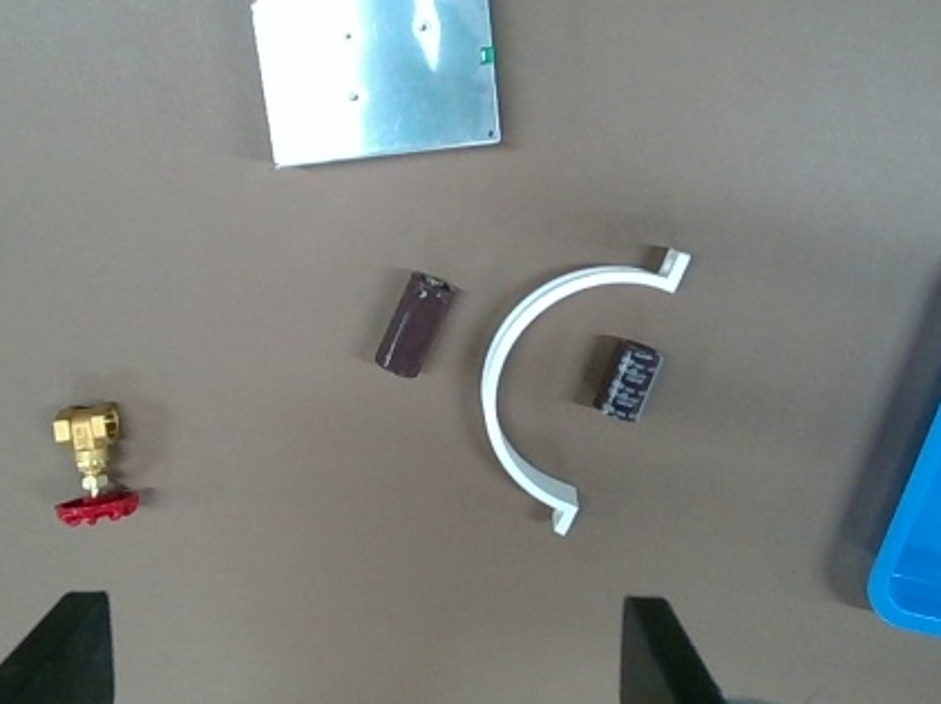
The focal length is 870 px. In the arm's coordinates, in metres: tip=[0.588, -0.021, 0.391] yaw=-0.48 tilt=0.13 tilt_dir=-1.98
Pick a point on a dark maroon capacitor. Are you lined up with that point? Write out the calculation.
Dark maroon capacitor: at (425, 300)
Where the gripper would land: (398, 279)
Gap right in the picture ≈ 0.016 m
Gap up in the picture ≈ -0.010 m
Picture right, in the arm's axes = (cos(yaw), sin(yaw)) = (cos(-0.48), sin(-0.48)) = (0.887, -0.462)
Picture up, in the arm's axes = (-sin(yaw), cos(yaw)) = (0.462, 0.887)
Move = gap right × picture right + gap up × picture up = 0.016 × (0.887, -0.462) + (-0.010) × (0.462, 0.887) = (0.010, -0.016) m
Target = tip + move = (0.588, -0.021) + (0.010, -0.016) = (0.598, -0.037) m
Distance to move = √(0.010² + (-0.016)²) = 0.019 m
Lined up (within 0.02 m)? 0.019 < 0.02, so yes
